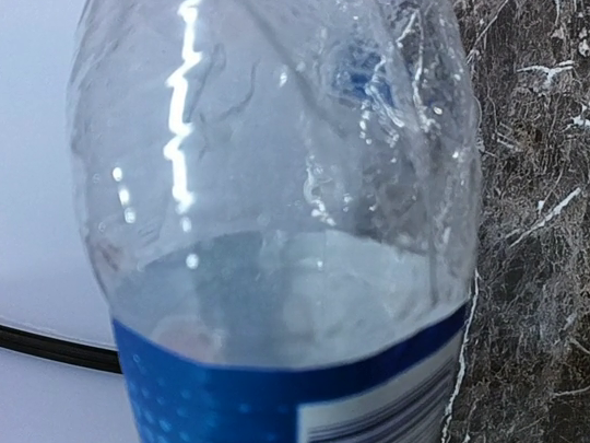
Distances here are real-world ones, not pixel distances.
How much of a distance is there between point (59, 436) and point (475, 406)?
1.601ft

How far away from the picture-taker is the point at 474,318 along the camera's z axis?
323 mm

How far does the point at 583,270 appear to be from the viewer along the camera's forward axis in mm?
220

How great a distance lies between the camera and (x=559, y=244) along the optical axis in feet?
0.81

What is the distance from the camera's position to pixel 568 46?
246mm

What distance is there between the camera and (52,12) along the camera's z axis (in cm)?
45.1

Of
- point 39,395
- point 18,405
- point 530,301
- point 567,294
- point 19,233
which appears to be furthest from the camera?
point 19,233

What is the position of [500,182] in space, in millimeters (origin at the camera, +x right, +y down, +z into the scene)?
(197, -37, 321)

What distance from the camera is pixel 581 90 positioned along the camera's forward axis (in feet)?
0.77

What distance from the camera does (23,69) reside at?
1.492 ft

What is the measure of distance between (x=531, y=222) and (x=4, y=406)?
0.66 m

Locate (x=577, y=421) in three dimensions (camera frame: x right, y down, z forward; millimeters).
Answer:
(205, 142, 189)

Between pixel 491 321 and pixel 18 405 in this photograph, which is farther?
pixel 18 405

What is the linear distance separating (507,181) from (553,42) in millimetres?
142

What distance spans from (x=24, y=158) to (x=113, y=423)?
1.402 ft

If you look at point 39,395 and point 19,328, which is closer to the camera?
point 39,395

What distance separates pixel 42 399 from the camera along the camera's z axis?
0.41 m

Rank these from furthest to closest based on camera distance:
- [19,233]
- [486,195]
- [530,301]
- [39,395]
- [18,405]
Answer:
[19,233], [39,395], [18,405], [486,195], [530,301]

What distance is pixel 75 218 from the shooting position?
52.2 cm

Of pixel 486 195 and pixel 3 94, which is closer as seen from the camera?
pixel 486 195

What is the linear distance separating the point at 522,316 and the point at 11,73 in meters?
0.74

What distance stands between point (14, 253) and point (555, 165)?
73.0 centimetres

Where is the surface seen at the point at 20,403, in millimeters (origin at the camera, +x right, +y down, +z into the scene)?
(-387, 259, 387)
